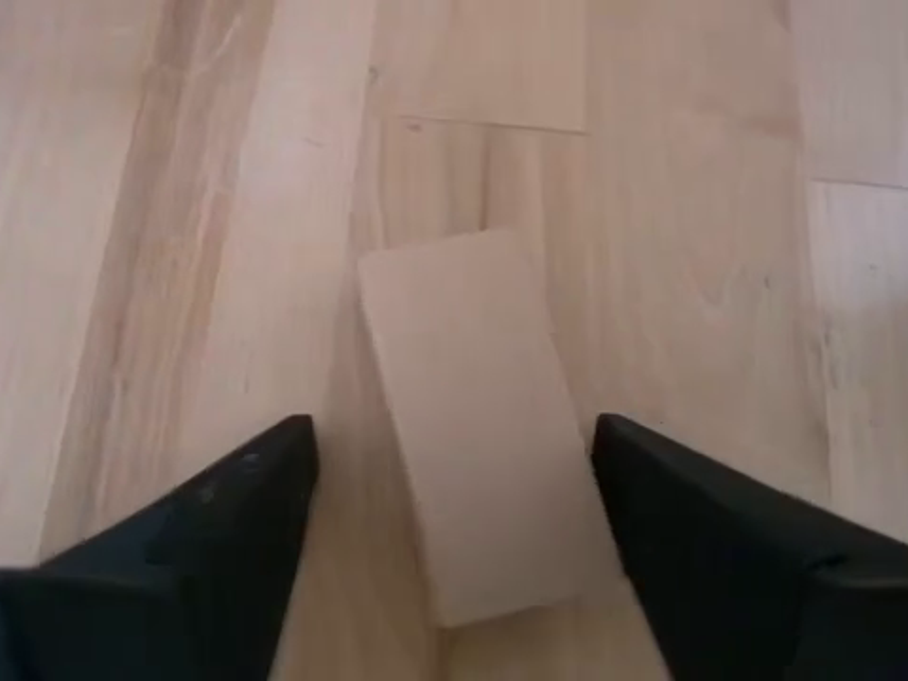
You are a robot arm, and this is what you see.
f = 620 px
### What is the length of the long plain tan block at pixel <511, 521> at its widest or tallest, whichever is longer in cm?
5.9cm.

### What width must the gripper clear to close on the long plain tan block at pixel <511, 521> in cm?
2.8cm.

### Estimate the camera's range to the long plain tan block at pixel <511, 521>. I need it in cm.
9.3cm.

